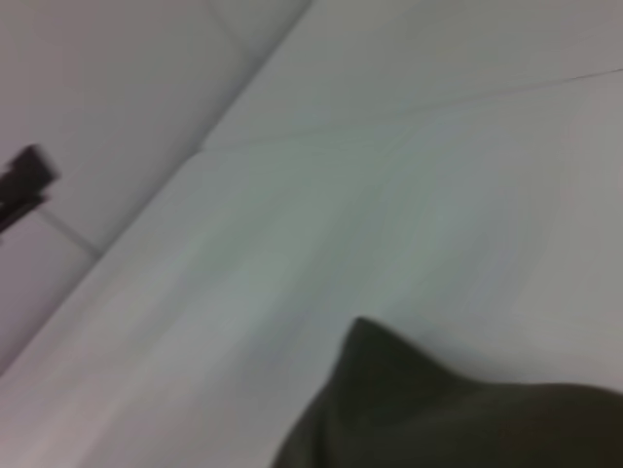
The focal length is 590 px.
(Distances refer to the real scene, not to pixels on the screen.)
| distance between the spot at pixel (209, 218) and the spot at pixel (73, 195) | 24.6 cm. |
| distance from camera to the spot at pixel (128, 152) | 81.9 cm. |
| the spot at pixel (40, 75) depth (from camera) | 74.5 cm. |
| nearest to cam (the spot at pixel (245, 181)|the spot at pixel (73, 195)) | The spot at pixel (245, 181). |
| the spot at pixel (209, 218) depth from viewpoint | 64.4 cm. |
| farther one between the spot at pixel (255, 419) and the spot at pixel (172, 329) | The spot at pixel (172, 329). |
